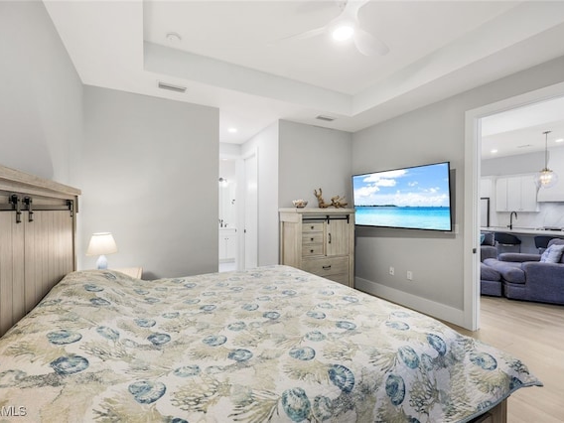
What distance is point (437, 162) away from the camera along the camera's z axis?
3.23m

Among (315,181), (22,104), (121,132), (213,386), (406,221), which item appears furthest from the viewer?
(315,181)

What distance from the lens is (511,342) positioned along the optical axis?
8.71 feet

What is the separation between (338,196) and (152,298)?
10.6ft

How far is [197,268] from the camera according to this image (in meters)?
3.20

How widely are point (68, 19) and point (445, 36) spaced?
2.94 m

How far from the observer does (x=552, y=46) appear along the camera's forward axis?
2.12m

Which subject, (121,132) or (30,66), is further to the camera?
(121,132)

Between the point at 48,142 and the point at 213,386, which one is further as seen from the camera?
the point at 48,142

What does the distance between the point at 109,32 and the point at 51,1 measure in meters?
0.35

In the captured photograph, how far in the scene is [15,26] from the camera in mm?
1274

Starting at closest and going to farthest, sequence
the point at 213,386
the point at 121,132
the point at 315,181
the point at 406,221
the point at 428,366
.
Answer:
1. the point at 213,386
2. the point at 428,366
3. the point at 121,132
4. the point at 406,221
5. the point at 315,181

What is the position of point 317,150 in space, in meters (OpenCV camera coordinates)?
(0.53, -0.93, 4.12)

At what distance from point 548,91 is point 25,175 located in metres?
3.60

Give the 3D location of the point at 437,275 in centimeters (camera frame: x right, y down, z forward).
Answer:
(183, 76, 325)

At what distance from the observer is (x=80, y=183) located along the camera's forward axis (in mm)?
2593

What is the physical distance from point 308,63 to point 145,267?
2785 millimetres

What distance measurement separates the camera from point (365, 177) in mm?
3936

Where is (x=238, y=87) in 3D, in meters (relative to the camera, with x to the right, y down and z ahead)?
(-0.46, -1.31, 2.85)

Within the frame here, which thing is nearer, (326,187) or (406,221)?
(406,221)

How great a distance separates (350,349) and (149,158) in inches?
110

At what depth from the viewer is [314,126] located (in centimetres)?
409

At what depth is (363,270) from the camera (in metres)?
4.25
